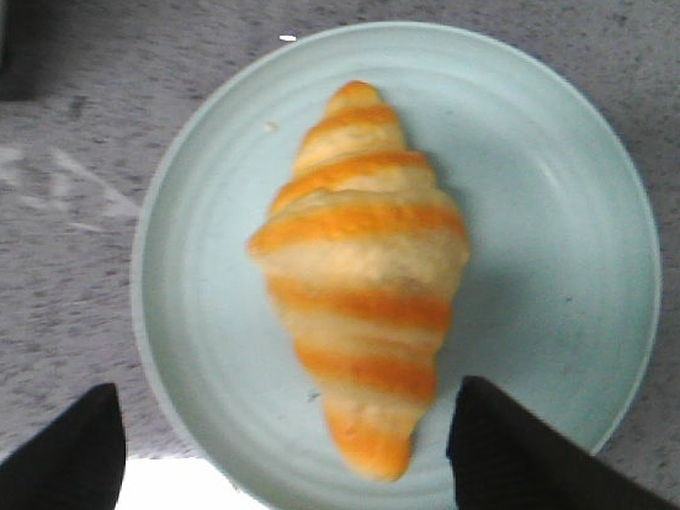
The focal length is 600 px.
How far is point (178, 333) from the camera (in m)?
0.25
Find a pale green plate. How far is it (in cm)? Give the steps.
Position in the image: (556, 308)
Edges: (170, 417), (615, 137)
Span in the image = √((615 - 170)² + (417 - 137)²) = 526 px
Real span ≈ 20.6 cm
Depth = focal length × real span / span in the image = 600 × 20.6 / 526 = 23.5 cm
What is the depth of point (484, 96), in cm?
25.8
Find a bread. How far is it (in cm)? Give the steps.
Position in the image: (359, 249)
Edges: (282, 321), (466, 239)
Span in the image = √((466 - 282)² + (321 - 239)²) = 201 px
Real span ≈ 7.8 cm
Depth = focal length × real span / span in the image = 600 × 7.8 / 201 = 23.3 cm
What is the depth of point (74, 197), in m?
0.27
